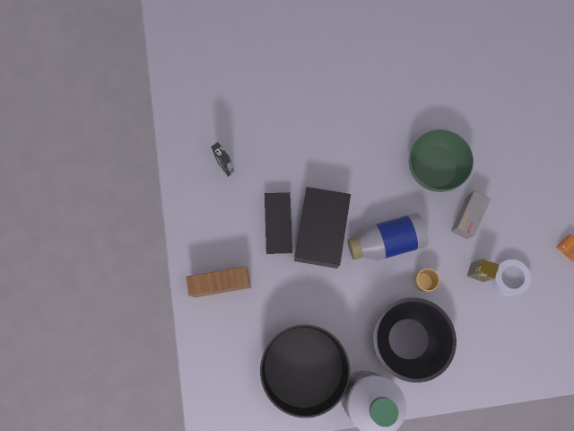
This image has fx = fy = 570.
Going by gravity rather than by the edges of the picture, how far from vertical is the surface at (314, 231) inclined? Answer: about 90°
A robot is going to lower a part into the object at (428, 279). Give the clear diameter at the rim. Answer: about 28 millimetres
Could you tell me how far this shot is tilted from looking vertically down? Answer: about 11°
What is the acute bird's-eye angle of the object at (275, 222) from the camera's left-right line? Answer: about 88°
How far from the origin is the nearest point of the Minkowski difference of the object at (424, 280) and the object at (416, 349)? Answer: about 13 millimetres
